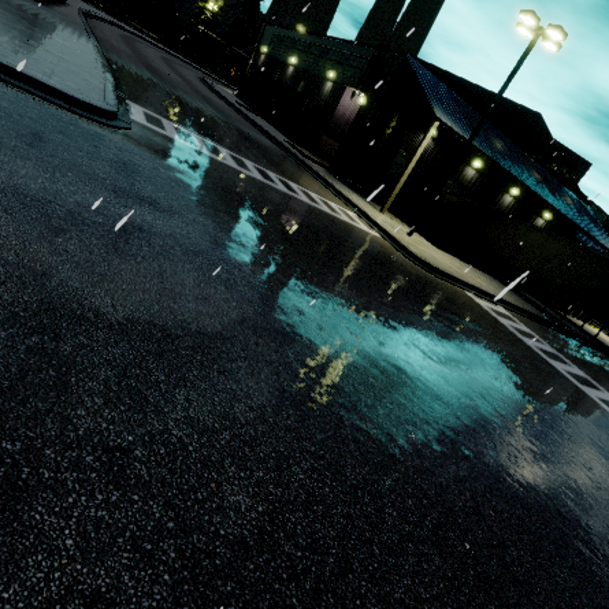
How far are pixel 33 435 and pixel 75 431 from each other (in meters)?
0.27

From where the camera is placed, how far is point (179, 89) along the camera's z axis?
2877cm

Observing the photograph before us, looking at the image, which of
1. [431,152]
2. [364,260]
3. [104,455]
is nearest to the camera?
[104,455]

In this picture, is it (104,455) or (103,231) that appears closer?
(104,455)

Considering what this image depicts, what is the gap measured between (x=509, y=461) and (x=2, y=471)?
20.6ft

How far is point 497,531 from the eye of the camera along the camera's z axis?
15.1ft

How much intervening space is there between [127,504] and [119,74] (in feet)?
72.4

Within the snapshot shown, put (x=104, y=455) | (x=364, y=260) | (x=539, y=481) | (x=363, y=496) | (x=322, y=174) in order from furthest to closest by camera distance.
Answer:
(x=322, y=174), (x=364, y=260), (x=539, y=481), (x=363, y=496), (x=104, y=455)

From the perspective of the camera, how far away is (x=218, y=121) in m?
24.9

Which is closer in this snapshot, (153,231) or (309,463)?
(309,463)

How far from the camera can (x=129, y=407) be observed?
3618 mm

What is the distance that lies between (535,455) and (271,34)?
51476 mm

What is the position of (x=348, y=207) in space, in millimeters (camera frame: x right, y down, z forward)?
(2192, -4687, 22048)

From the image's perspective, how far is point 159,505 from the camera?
116 inches

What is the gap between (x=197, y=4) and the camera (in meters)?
78.6

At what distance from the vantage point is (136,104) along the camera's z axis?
16.2 meters

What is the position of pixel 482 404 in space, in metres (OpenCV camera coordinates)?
(3.28, 1.85, 7.80)

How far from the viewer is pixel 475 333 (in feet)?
41.2

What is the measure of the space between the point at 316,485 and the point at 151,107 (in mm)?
17091

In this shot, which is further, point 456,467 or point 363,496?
point 456,467

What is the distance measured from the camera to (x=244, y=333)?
5.69 metres

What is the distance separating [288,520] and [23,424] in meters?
2.04

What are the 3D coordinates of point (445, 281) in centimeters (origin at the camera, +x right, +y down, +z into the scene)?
(576, -89, 1781)
